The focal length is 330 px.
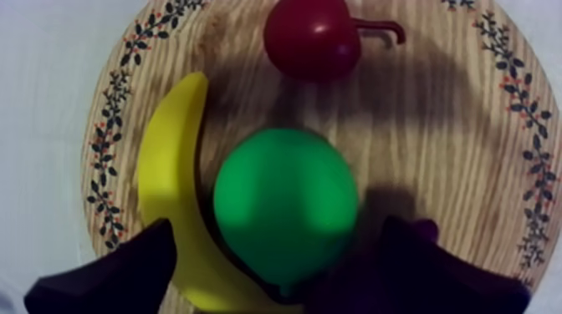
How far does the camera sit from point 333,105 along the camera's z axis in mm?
179

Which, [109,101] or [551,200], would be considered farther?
[109,101]

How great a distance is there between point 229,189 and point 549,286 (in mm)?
214

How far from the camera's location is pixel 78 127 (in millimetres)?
208

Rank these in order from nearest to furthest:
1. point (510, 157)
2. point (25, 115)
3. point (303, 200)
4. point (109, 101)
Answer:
point (303, 200)
point (510, 157)
point (109, 101)
point (25, 115)

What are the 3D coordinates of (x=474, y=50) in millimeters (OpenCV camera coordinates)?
(103, -61, 154)

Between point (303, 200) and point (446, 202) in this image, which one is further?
point (446, 202)

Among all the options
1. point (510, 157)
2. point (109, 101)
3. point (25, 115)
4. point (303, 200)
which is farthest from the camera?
point (25, 115)

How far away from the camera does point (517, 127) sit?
0.495ft

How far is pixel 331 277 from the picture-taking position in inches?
6.28

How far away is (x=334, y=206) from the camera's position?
0.443ft

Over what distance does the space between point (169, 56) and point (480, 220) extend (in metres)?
0.212

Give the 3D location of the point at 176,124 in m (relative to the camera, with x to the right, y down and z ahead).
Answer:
(-0.060, -0.018, 0.164)

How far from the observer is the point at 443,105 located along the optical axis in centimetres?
16.4

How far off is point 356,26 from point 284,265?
0.121 m

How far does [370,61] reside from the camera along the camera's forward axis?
0.569ft

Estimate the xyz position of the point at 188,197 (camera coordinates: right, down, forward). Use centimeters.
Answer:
(-5.3, 2.1, 16.4)

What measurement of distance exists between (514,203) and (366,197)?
8.9cm

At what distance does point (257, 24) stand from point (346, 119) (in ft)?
0.254

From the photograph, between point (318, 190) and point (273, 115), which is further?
point (273, 115)

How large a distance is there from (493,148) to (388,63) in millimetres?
77

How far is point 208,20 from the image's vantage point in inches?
7.37

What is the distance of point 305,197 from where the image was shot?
13.3 centimetres
